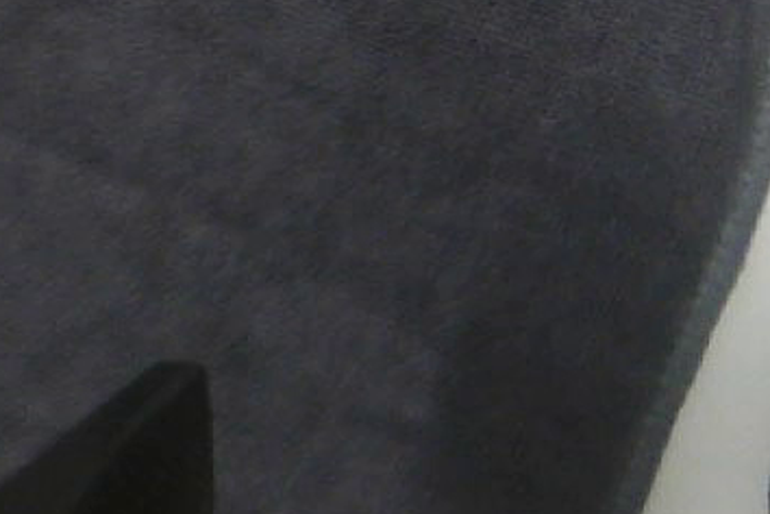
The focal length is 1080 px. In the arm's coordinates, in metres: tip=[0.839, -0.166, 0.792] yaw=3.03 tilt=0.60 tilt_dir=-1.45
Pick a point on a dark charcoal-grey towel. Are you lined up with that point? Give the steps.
Dark charcoal-grey towel: at (349, 81)
Going straight down, the gripper lands at: (541, 426)
Gap right in the picture: about -0.036 m
Gap up in the picture: about 0.061 m
Picture right, in the arm's axes = (cos(yaw), sin(yaw)) = (cos(3.03), sin(3.03)) = (-0.994, 0.111)
Picture up, in the arm's axes = (-sin(yaw), cos(yaw)) = (-0.111, -0.994)
Move = gap right * picture right + gap up * picture up = -0.036 * (-0.994, 0.111) + 0.061 * (-0.111, -0.994) = (0.029, -0.065) m
Goal = tip + move = (0.839, -0.166) + (0.029, -0.065) = (0.868, -0.231) m
Distance to move = sqrt(0.029^2 + (-0.065)^2) = 0.071 m
Lined up (within 0.02 m)? 0.071 >= 0.02, so no
